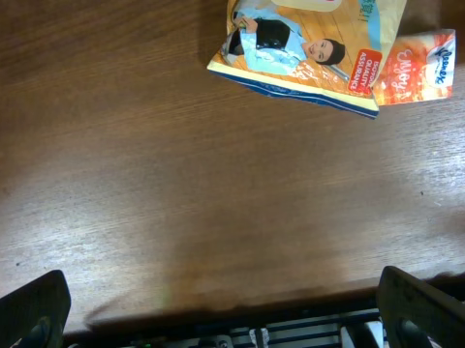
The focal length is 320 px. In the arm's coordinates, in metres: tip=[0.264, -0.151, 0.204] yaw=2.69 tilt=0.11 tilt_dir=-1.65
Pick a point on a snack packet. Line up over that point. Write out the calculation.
Snack packet: pixel (305, 49)
Where the gripper would land: (234, 130)
Error right in the image ≈ 0.049 m
Error up in the image ≈ 0.071 m
Image right, in the arm's axes = (cos(yaw), sin(yaw)) = (cos(2.69), sin(2.69)) = (-0.900, 0.436)
Image up, in the arm's axes = (-sin(yaw), cos(yaw)) = (-0.436, -0.900)
Move = error right × image right + error up × image up = 0.049 × (-0.900, 0.436) + 0.071 × (-0.436, -0.900) = (-0.075, -0.043) m
Goal = tip + move = (0.264, -0.151) + (-0.075, -0.043) = (0.189, -0.194) m
Distance to move = √((-0.075)² + (-0.043)²) = 0.086 m
Lined up before moving (within 0.02 m)? 0.086 ≥ 0.02, so no
